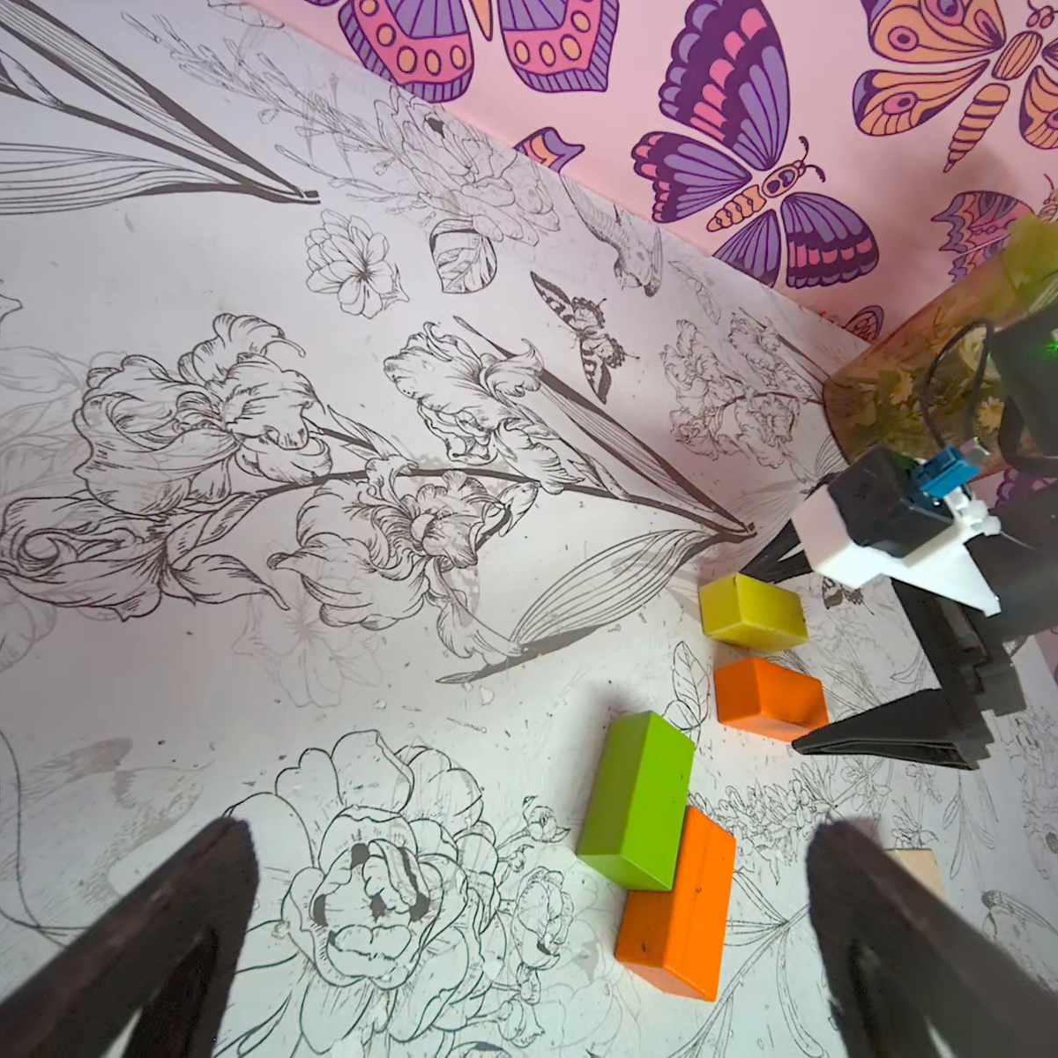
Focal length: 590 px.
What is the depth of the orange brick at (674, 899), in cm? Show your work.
True size: about 4.1 cm
Endpoints: (629, 892), (727, 908)
Apparent size = sqrt((727 - 629)^2 + (908 - 892)^2) = 99 px
Distance = focal length * true size / apparent size = 590 * 4.1 / 99 = 24.4 cm
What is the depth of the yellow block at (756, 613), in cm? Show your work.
True size: about 6.8 cm
Endpoints: (700, 599), (807, 627)
Apparent size = sqrt((807 - 700)^2 + (627 - 599)^2) = 111 px
Distance = focal length * true size / apparent size = 590 * 6.8 / 111 = 36.1 cm
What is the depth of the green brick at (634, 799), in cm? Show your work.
True size: about 4.0 cm
Endpoints: (593, 792), (685, 808)
Apparent size = sqrt((685 - 593)^2 + (808 - 792)^2) = 93 px
Distance = focal length * true size / apparent size = 590 * 4.0 / 93 = 25.4 cm
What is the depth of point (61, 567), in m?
0.194
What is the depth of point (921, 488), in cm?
22.9
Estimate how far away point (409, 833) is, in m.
0.221
